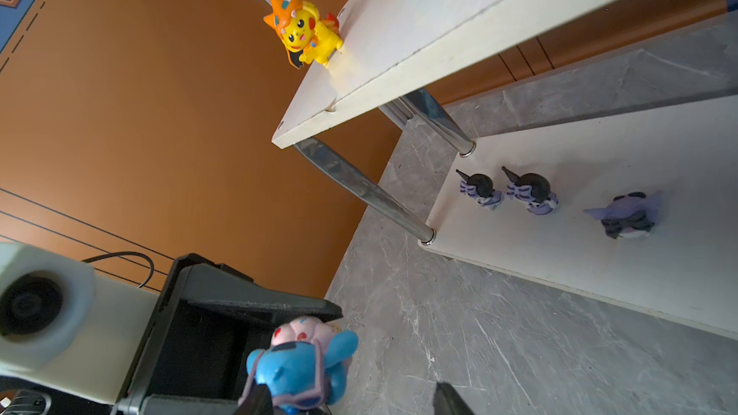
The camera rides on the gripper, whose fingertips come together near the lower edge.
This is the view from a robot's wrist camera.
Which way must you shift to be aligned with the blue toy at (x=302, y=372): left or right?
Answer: left
